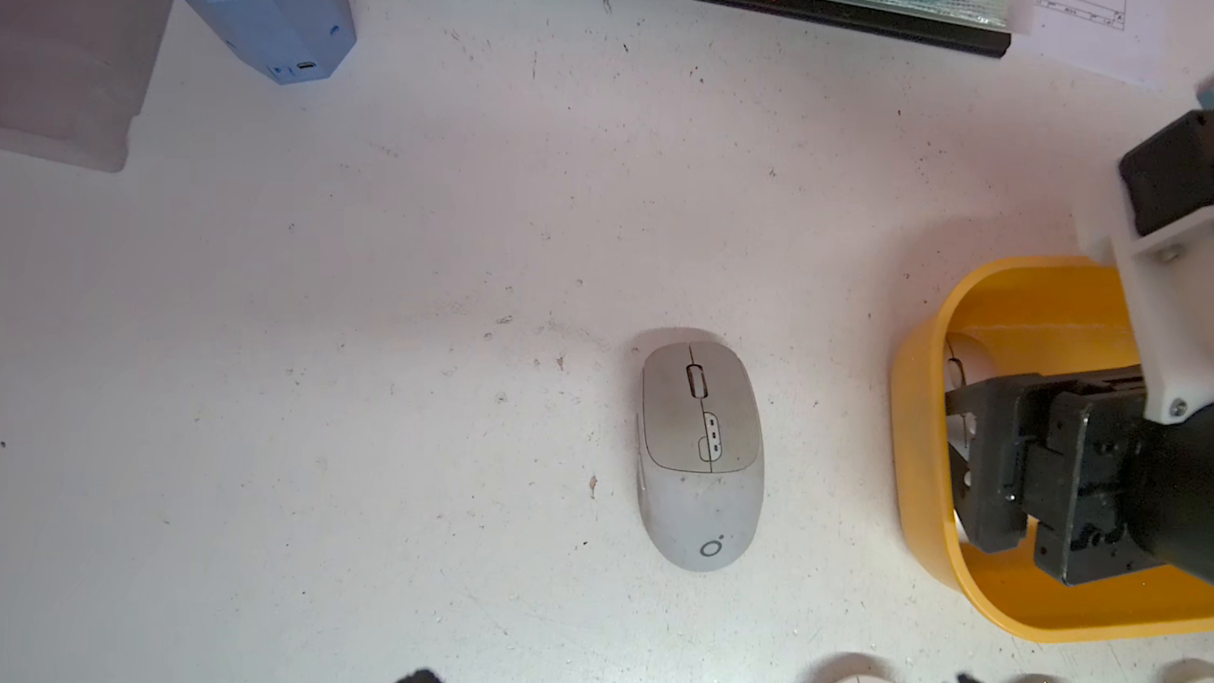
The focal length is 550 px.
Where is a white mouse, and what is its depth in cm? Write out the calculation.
Pixel: (697, 424)
Edges: (638, 456), (762, 456)
Size in the image = 762 - 638 = 124 px
True size ≈ 6.0 cm
Depth = focal length * true size / size in the image = 550 * 6.0 / 124 = 26.6 cm
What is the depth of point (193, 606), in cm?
25.5
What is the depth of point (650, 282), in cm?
29.9
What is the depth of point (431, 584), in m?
0.269
